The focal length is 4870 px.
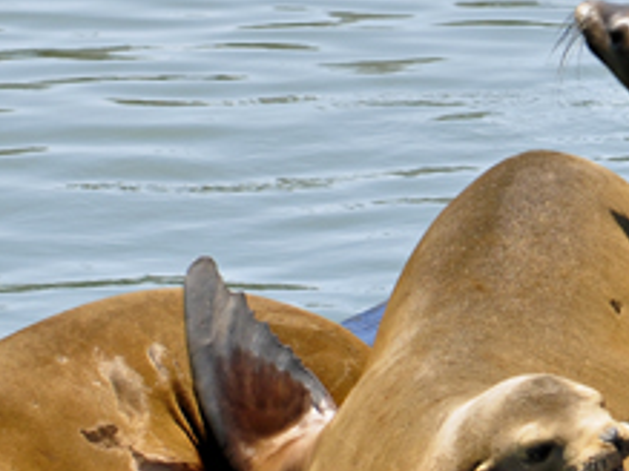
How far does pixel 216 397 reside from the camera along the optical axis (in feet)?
27.0

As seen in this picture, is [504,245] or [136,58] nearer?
[504,245]

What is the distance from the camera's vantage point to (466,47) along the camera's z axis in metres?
21.3

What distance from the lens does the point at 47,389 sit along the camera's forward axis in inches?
329

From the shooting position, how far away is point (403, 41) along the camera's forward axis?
844 inches

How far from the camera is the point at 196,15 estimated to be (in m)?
22.0

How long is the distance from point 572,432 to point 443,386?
0.86 metres

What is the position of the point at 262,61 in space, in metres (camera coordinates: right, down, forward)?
(-0.22, -0.74, 20.74)

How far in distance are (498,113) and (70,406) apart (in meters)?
10.9

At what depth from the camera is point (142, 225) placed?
16.6 metres

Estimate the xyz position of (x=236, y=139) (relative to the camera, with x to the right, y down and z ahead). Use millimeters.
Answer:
(-297, -369, 18660)

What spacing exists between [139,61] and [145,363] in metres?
12.0

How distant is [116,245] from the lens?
1614cm

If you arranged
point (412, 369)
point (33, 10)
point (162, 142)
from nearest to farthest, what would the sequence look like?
point (412, 369)
point (162, 142)
point (33, 10)

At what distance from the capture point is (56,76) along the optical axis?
2017 centimetres

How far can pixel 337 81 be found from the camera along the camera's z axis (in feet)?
66.1

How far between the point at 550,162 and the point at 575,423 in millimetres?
2149

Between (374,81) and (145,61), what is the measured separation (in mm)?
1065

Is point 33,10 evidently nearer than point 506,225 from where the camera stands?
No

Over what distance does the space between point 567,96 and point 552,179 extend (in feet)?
36.6

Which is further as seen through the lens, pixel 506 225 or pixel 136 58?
pixel 136 58

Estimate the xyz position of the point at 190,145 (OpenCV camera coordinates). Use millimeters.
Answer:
(-469, -343, 18494)

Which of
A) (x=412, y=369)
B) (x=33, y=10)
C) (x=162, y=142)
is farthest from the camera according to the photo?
(x=33, y=10)
